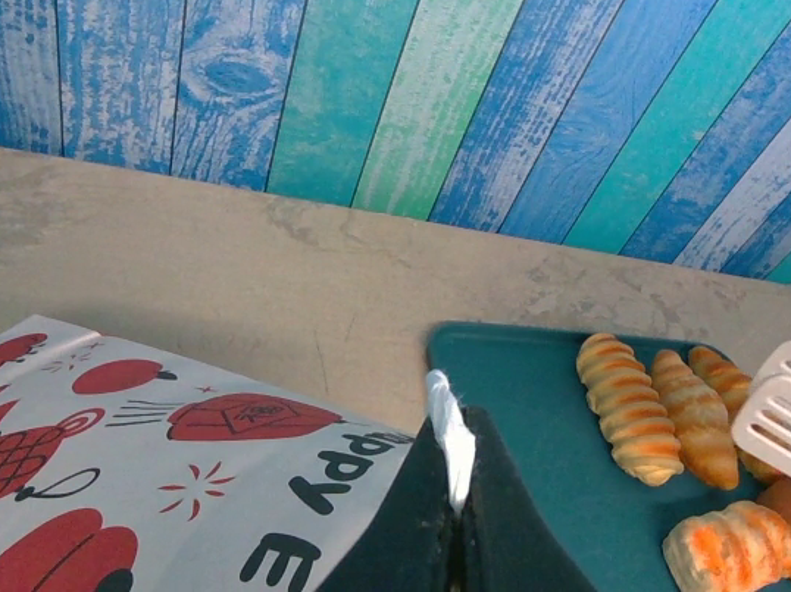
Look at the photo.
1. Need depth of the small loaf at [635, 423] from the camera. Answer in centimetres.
49.5 centimetres
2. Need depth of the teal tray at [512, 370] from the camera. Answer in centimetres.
53.9 centimetres
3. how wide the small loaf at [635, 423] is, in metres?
0.059 metres
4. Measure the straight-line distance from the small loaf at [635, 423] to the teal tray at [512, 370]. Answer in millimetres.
118 millimetres
